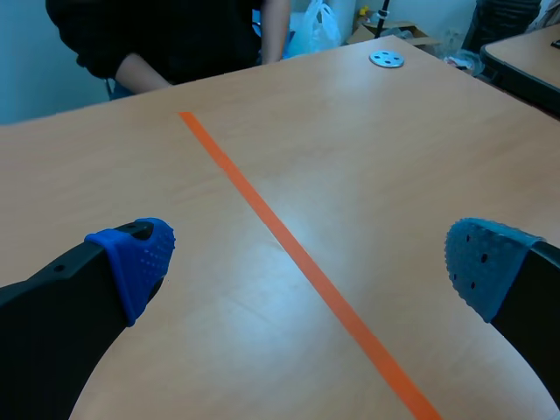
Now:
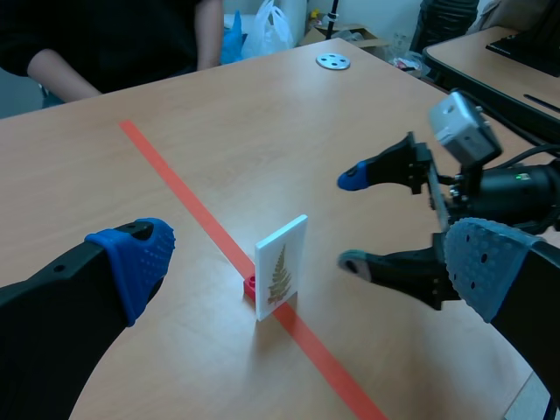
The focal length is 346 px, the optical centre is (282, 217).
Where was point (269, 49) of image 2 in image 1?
[316, 47]
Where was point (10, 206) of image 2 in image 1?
[85, 187]
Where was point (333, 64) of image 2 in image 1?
[387, 62]
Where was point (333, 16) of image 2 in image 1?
[384, 13]
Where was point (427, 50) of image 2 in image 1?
[485, 48]
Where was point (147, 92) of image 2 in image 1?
[206, 86]
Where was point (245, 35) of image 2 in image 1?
[293, 32]
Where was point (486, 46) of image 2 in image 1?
[552, 44]
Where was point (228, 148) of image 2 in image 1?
[283, 141]
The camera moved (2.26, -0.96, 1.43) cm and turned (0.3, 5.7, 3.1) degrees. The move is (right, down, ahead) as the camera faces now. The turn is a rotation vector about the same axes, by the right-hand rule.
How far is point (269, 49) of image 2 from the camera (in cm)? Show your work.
Match in image 1: (316, 47)
Lens distortion: small
Corrected for the turn = (316, 47) rotated by (-0.3, -5.7, -3.1) degrees = (272, 49)
Disparity in x = 272 - 269 = 3 px, too small to triangulate
Depth by eye ≈ 200.6 cm
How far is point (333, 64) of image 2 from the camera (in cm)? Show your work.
Match in image 1: (387, 62)
Lens distortion: small
Corrected for the turn = (387, 62) rotated by (-0.3, -5.7, -3.1) degrees = (342, 63)
Disparity in x = 342 - 333 = 9 px, too small to triangulate
Depth by eye ≈ 75.4 cm
